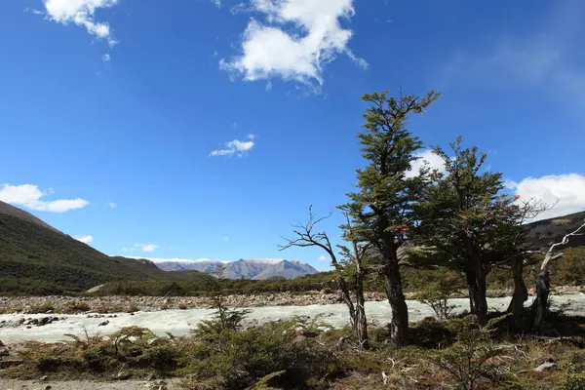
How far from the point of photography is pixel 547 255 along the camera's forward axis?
13875mm

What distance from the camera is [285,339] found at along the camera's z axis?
34.4 feet

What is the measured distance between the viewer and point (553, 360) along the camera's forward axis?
9586mm

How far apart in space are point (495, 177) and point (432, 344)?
8.23 m

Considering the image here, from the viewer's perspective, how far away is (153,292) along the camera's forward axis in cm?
5900

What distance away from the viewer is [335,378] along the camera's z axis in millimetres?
9617

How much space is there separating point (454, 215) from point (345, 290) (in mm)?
5282

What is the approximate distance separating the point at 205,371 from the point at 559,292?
40556 millimetres

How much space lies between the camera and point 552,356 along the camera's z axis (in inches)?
406

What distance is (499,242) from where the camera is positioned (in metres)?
15.5

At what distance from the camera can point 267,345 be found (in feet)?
32.3

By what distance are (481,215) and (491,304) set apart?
72.3ft

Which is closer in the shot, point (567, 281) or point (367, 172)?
point (367, 172)

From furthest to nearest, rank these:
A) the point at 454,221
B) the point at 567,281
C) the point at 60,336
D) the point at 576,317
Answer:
the point at 567,281
the point at 60,336
the point at 576,317
the point at 454,221

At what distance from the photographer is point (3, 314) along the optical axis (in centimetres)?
3597

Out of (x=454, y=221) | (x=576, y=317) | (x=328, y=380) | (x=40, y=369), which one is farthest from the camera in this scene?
(x=576, y=317)

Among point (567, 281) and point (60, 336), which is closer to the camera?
point (60, 336)

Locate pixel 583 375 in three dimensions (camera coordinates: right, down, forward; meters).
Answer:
(4.56, 2.83, 5.65)

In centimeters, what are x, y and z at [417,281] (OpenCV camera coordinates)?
(764, 526, 2200)

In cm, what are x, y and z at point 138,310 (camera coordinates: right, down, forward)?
(-1557, 1172, 3659)

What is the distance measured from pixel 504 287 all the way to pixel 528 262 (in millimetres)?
29786

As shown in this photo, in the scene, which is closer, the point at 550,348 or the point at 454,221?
the point at 550,348

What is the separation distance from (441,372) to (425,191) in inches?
298
